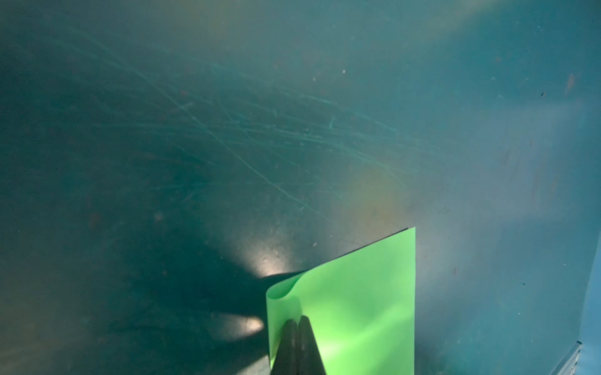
**Please tell me the depth of the spot at (379, 295) as seen from the camera.**
12.1 cm

**What depth does the camera see the spot at (123, 351) at?**
6.8 cm

**What's the spatial distance between the spot at (217, 357) and the spot at (334, 64)?**
12.0 cm

**Compare the depth of the spot at (172, 83) and the spot at (334, 64). Which is farther?**
the spot at (334, 64)

**Which one is farther, camera-wise: the spot at (498, 167) or the spot at (173, 334)?**
the spot at (498, 167)

